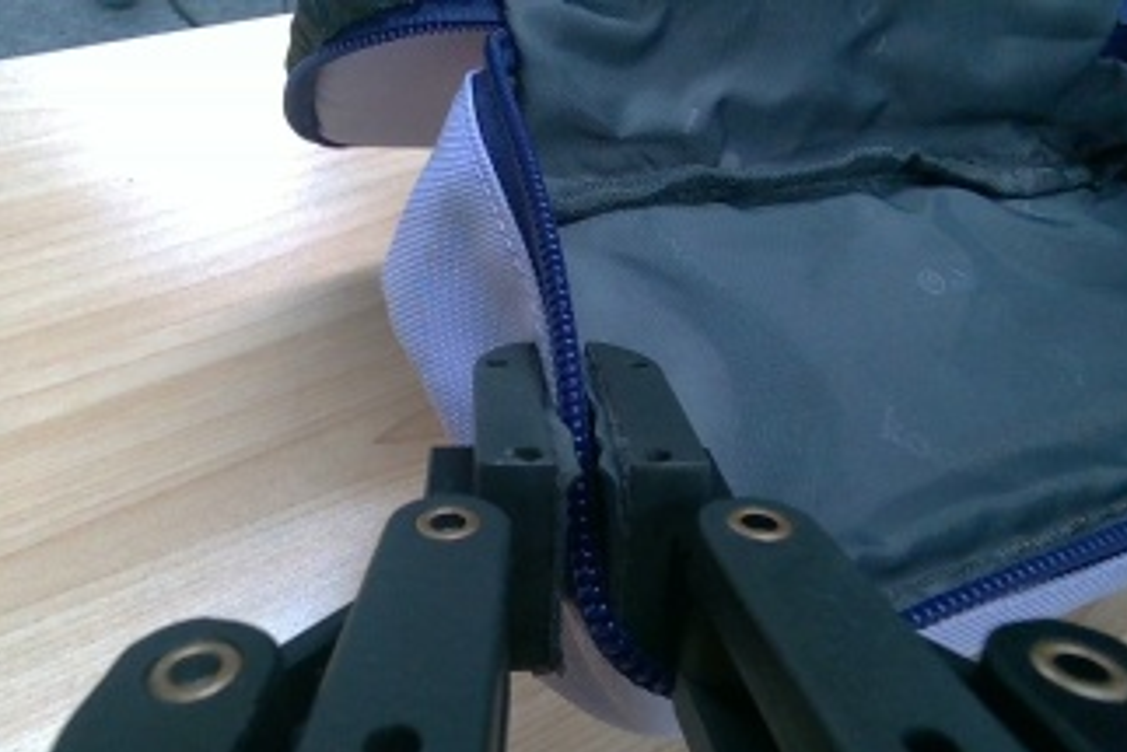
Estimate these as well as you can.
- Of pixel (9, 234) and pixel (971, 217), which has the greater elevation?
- Pixel (971, 217).
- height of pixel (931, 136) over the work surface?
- 9.5 cm.
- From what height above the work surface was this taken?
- 19.9 cm.
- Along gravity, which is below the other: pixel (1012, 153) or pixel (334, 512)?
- Pixel (334, 512).
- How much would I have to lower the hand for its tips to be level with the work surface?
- 11.3 cm.
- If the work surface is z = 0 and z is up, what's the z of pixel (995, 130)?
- 9.8 cm.
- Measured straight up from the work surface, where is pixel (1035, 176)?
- 9.4 cm.
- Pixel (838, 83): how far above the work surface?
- 10.2 cm.
